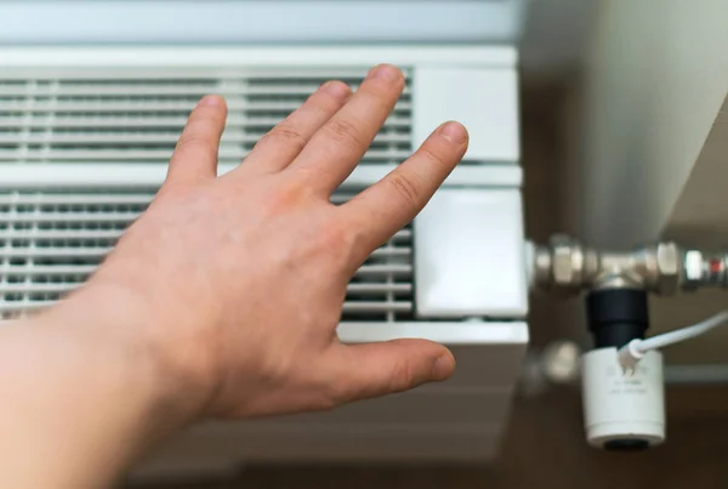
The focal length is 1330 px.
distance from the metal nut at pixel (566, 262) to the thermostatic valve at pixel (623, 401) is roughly 9 cm
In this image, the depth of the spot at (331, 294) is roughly 68 cm.
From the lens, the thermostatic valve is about 75 cm away.
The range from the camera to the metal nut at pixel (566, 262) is 78 cm.
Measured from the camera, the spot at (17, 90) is 80 cm away.
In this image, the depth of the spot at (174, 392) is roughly 62 cm.
